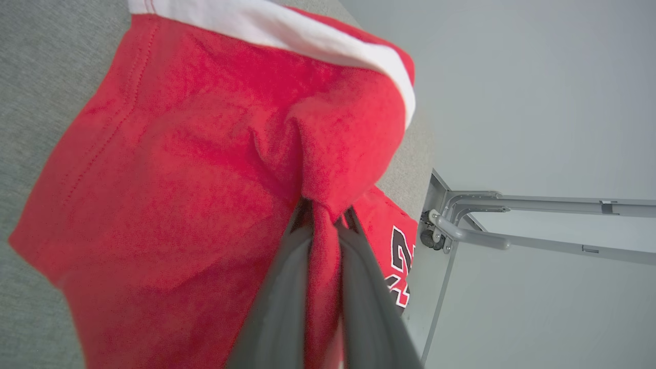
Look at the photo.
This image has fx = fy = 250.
Can you tell how far the spot at pixel (83, 25) is from the camera? Answer: About 12.9 cm.
Range to the spot at pixel (53, 75)? Answer: Maybe 11.9 cm.
Measure how far the spot at pixel (53, 75) and the spot at pixel (66, 15) are from each other. Answer: roughly 3.7 cm
Can you estimate how far the spot at pixel (83, 25) is from the spot at pixel (63, 17)? Answer: Around 1.0 cm.
What's the camera's distance to the spot at pixel (63, 17)? Answer: Maybe 12.5 cm.
